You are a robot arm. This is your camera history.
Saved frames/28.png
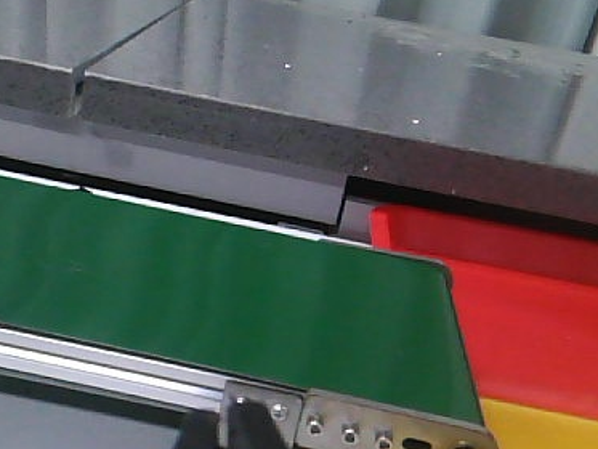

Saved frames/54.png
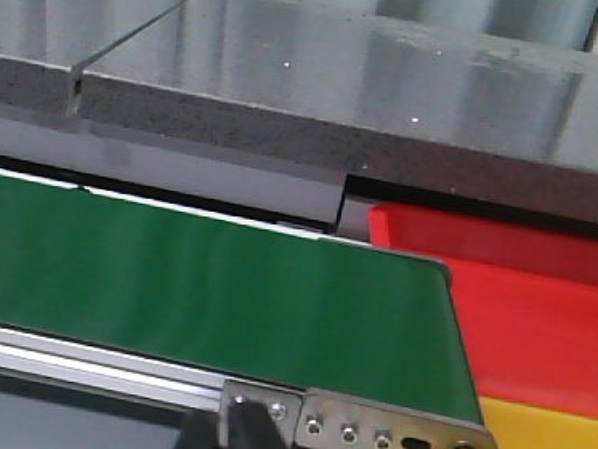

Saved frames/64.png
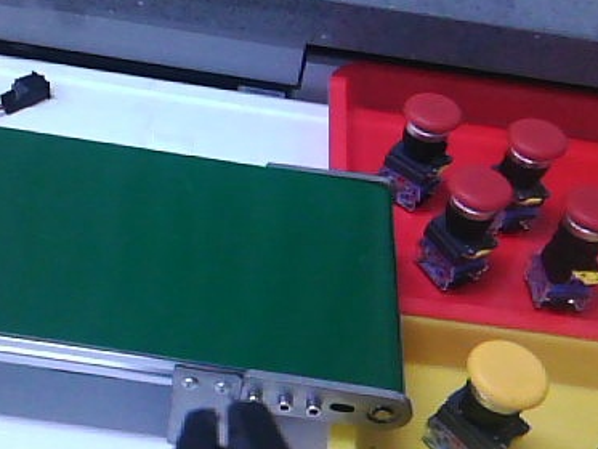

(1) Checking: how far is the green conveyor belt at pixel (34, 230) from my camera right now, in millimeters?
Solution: About 409 millimetres.
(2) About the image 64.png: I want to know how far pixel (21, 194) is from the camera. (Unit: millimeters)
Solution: About 425 millimetres.
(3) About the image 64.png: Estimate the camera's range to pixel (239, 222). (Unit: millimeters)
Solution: It's about 439 millimetres away.
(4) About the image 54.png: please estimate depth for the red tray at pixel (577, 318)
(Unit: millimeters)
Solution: Approximately 591 millimetres.
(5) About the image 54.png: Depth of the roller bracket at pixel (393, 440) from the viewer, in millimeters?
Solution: Approximately 326 millimetres.
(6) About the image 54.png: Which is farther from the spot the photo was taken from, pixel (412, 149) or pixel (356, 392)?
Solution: pixel (412, 149)
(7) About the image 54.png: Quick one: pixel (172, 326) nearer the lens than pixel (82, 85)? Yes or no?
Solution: Yes.
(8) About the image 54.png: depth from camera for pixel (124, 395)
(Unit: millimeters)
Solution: About 331 millimetres from the camera.
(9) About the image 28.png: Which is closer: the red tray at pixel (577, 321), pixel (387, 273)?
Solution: Pixel (387, 273) is nearer the lens.
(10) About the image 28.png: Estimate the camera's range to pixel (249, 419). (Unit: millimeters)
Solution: I'd estimate 106 millimetres.
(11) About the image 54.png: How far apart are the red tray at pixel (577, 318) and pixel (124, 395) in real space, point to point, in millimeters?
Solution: Best guess: 378 millimetres.
